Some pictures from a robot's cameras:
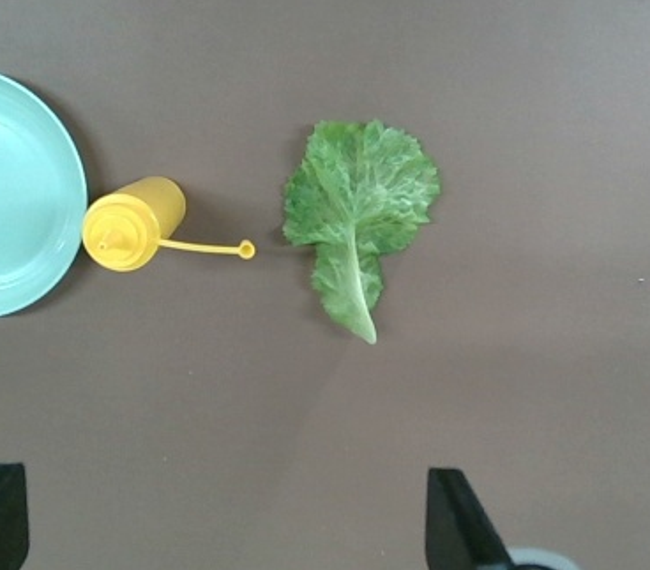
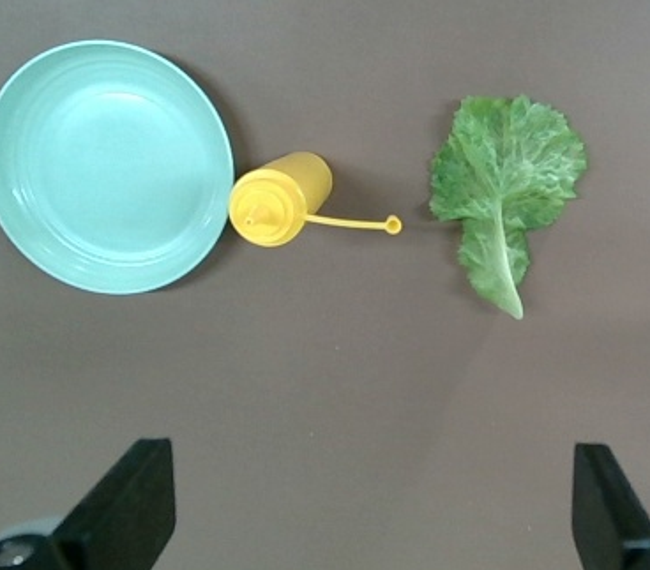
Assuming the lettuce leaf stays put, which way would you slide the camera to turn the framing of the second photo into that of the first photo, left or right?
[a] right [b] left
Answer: a
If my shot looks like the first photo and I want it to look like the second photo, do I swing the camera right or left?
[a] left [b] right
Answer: a
